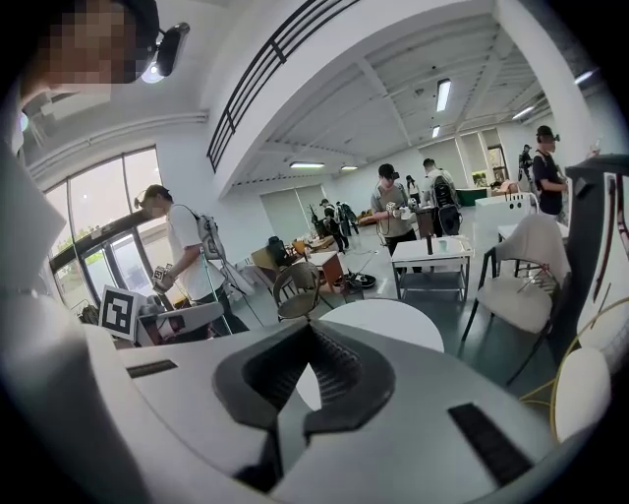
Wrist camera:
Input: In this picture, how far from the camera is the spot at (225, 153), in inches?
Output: 93.4 in
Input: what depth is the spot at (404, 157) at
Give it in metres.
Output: 4.397 m
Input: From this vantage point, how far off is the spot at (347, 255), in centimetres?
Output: 396.8 cm
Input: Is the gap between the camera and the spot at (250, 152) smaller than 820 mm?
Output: No
